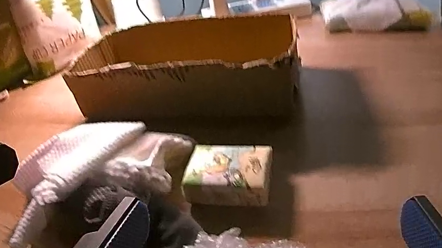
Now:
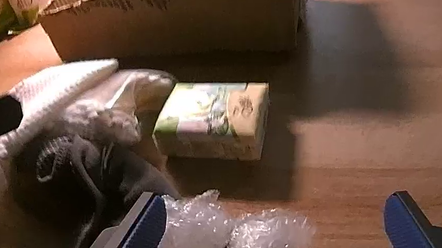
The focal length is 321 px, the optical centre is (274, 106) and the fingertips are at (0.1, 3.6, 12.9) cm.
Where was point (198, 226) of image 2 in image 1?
out of view
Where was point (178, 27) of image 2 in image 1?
[194, 96]
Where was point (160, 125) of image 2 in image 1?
[188, 179]
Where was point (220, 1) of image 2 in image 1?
[231, 77]
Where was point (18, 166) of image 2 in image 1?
[62, 209]
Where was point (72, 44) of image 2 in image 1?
[96, 103]
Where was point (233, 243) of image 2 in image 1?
out of view
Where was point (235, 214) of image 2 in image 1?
[254, 244]
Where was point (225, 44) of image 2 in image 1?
[234, 111]
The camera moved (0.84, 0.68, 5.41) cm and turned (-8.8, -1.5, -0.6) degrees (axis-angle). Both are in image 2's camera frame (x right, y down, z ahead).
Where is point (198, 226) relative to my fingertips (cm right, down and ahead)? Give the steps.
In image 1: out of view, so can't triangulate
Estimated depth ~ 11.7 cm
Right of the camera ~ -3.0 cm
Down from the camera ~ 4.8 cm
From the fingertips = (right, down, depth) - fingertips = (-3.0, 4.8, 11.7) - (0.1, 3.6, 12.9) = (-3.1, 1.2, -1.2) cm
If I closed now, would that point be between the fingertips? maybe
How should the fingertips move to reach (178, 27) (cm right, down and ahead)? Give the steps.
In image 1: (194, 96)
Lens distortion: too large to triangulate
Estimated depth ~ 24.5 cm
Right of the camera ~ -7.7 cm
Down from the camera ~ -6.3 cm
From the fingertips = (right, down, depth) - fingertips = (-7.7, -6.3, 24.5) - (0.1, 3.6, 12.9) = (-7.8, -9.9, 11.6) cm
If I closed now, would that point be between the fingertips? no
